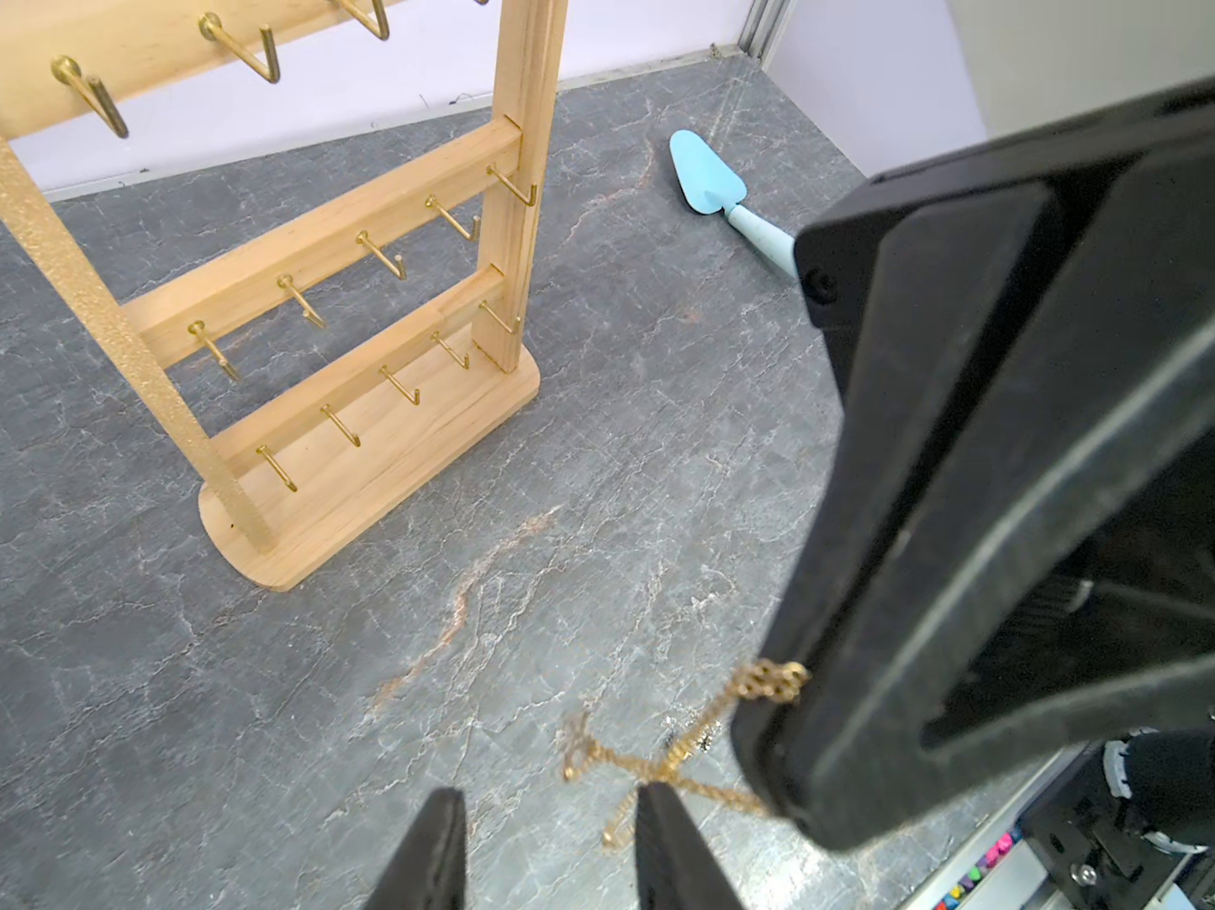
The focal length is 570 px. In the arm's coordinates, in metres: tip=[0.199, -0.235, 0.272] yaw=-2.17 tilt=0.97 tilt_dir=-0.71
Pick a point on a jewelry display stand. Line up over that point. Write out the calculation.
Jewelry display stand: at (4, 68)
Going straight down, the gripper lands at: (471, 819)
Offset right in the image ≈ -0.134 m
Offset up in the image ≈ 0.152 m
Image right, in the arm's axes = (cos(yaw), sin(yaw)) = (cos(-2.17), sin(-2.17)) = (-0.564, -0.826)
Image up, in the arm's axes = (-sin(yaw), cos(yaw)) = (0.826, -0.564)
Move = offset right · image right + offset up · image up = -0.134 · (-0.564, -0.826) + 0.152 · (0.826, -0.564) = (0.201, 0.025) m
Target = tip + move = (0.199, -0.235) + (0.201, 0.025) = (0.400, -0.210) m
Length of the move = √(0.201² + 0.025²) = 0.203 m
Lined up to begin with (within 0.02 m)? 0.203 ≥ 0.02, so no
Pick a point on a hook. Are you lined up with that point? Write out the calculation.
Hook: at (88, 86)
Going straight down, the gripper lands at: (471, 819)
Offset right in the image ≈ -0.120 m
Offset up in the image ≈ 0.160 m
Image right, in the arm's axes = (cos(yaw), sin(yaw)) = (cos(-2.17), sin(-2.17)) = (-0.564, -0.826)
Image up, in the arm's axes = (-sin(yaw), cos(yaw)) = (0.826, -0.564)
Move = offset right · image right + offset up · image up = -0.120 · (-0.564, -0.826) + 0.160 · (0.826, -0.564) = (0.200, 0.009) m
Target = tip + move = (0.199, -0.235) + (0.200, 0.009) = (0.399, -0.226) m
Length of the move = √(0.200² + 0.009²) = 0.200 m
Lined up (within 0.02 m)? 0.200 ≥ 0.02, so no
